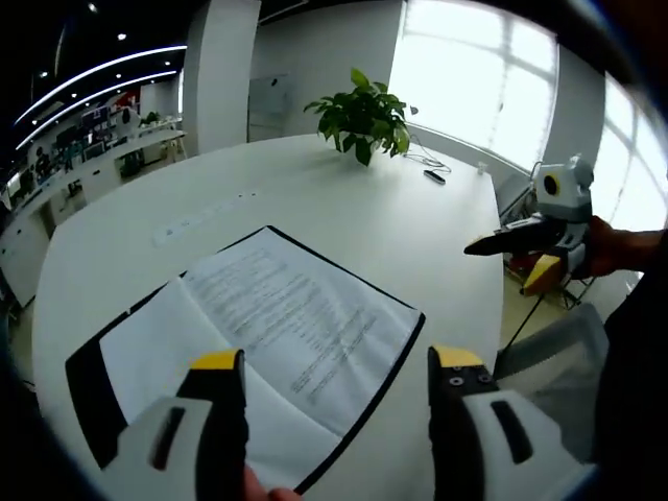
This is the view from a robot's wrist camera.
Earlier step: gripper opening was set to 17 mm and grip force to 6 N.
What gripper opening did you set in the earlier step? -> The gripper opening was set to 17 mm.
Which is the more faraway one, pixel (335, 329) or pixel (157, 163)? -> pixel (157, 163)
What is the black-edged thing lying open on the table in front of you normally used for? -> holding papers
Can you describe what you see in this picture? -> A black folder with printed pages lies open on a white table between your gripper's yellow-tipped fingers, with a leafy green plant further back, another gripper at the right and bright windows behind.
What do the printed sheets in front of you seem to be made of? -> paper
